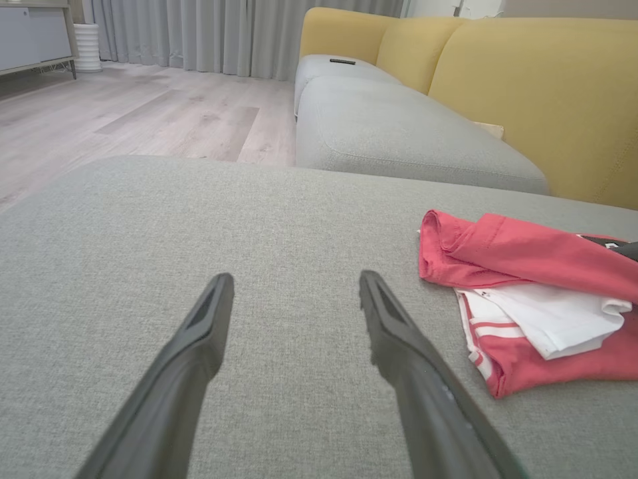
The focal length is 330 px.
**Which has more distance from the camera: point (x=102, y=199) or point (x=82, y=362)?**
point (x=102, y=199)

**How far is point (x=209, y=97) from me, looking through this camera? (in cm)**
around 244.7 centimeters

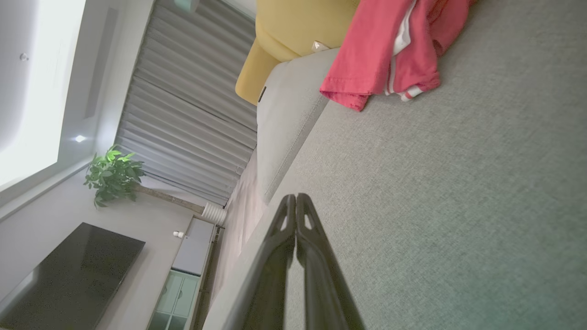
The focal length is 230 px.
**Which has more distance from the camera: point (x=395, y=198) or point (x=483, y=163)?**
point (x=395, y=198)

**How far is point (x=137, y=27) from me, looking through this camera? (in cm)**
around 302.8 centimeters

